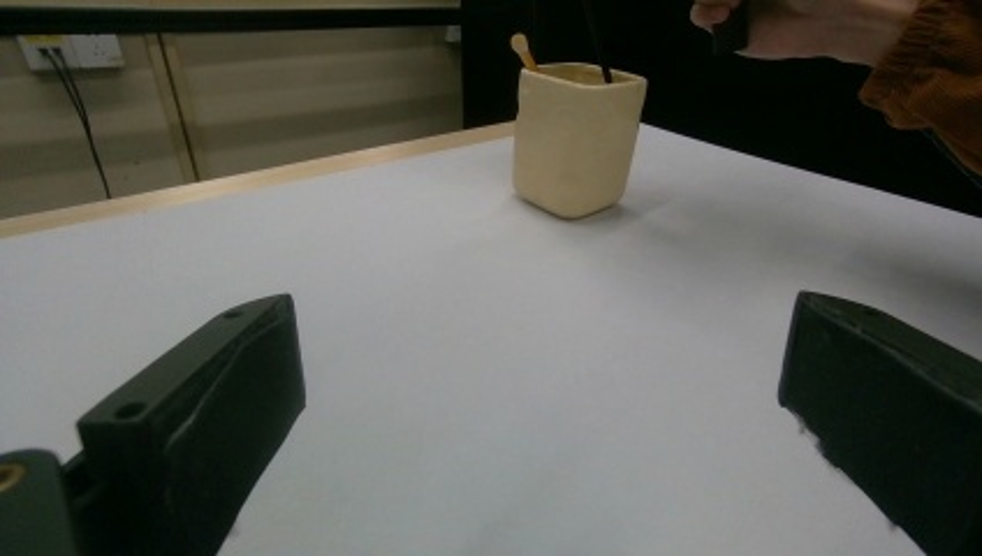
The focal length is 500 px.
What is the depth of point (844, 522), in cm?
20.2
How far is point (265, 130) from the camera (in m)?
1.46
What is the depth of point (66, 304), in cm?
28.8
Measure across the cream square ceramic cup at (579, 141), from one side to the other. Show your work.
Physical span ≈ 10.0 cm
Opposite edges: (514, 128), (632, 152)
Apparent span = √((632 - 514)² + (152 - 128)²) = 120 px
